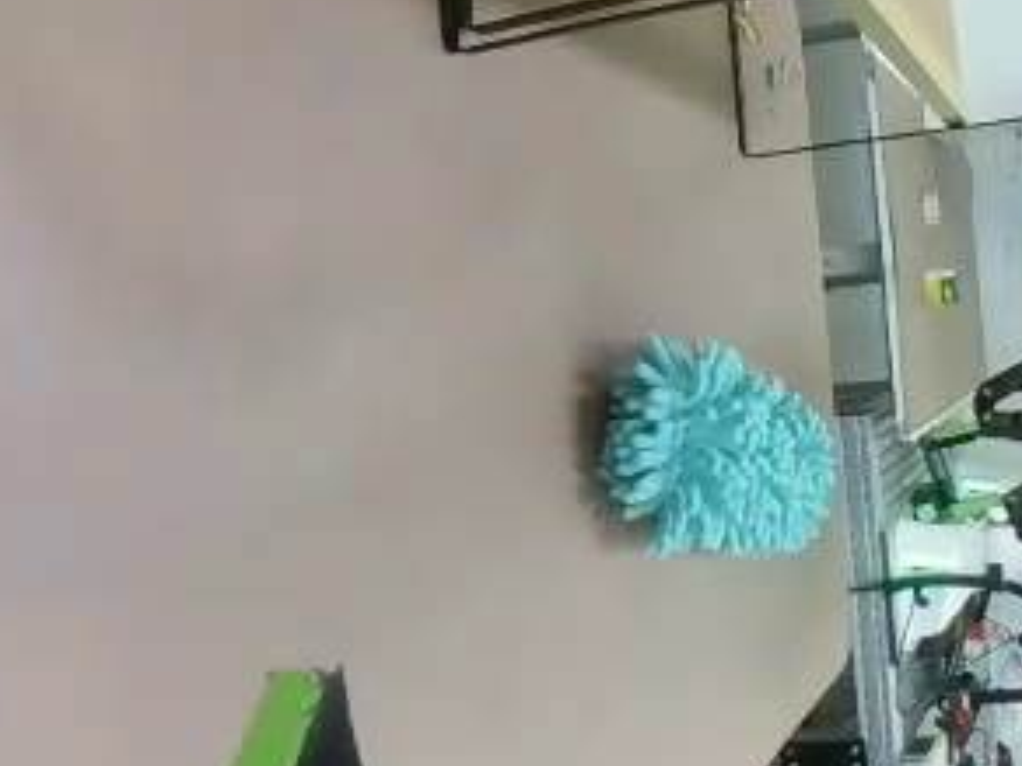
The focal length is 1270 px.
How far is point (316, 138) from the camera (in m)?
0.42
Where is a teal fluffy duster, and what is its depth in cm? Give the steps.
Pixel: (715, 456)
Opposite edges: (719, 344), (719, 550)
Apparent size = 550 − 344 = 206 px
True size ≈ 10.8 cm
Distance = focal length × true size / apparent size = 1270 × 10.8 / 206 = 66.6 cm
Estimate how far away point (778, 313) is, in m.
0.93
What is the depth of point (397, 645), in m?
0.44
